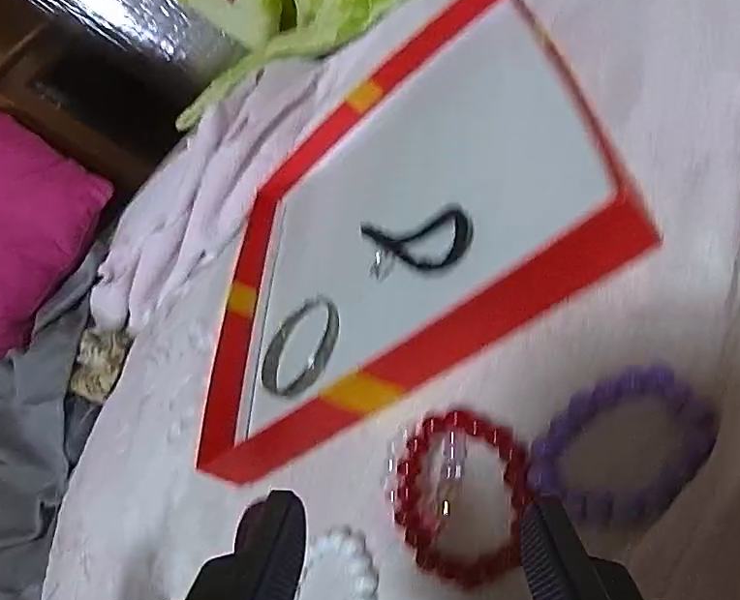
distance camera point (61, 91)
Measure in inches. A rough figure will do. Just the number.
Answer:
39
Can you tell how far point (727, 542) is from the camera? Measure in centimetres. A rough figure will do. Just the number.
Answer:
12
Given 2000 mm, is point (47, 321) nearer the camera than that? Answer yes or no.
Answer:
yes
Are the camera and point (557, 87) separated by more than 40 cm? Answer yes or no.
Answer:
no
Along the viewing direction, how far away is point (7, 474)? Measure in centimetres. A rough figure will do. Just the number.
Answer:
77
